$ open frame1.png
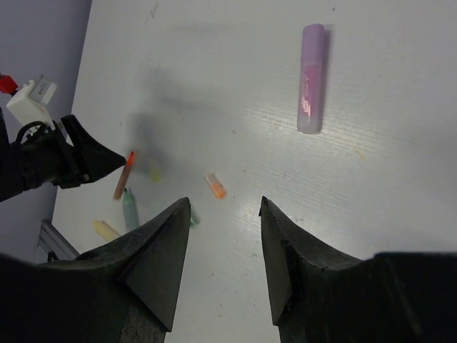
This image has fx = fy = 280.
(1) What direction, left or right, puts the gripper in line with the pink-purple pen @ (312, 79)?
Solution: right
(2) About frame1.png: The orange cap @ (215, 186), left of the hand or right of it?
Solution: left
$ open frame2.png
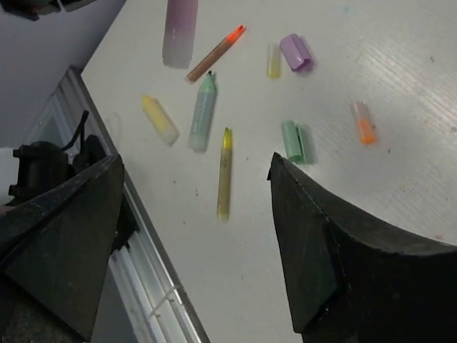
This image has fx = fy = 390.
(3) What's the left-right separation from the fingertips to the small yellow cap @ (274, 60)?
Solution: 7.8 cm right
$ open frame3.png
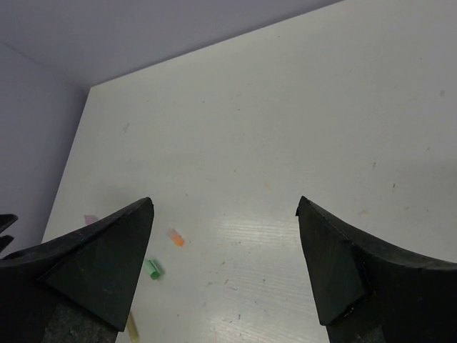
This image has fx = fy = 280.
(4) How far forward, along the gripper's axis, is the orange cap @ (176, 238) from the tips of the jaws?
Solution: 14.6 cm
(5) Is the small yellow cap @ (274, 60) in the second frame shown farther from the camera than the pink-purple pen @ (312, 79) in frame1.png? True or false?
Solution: true
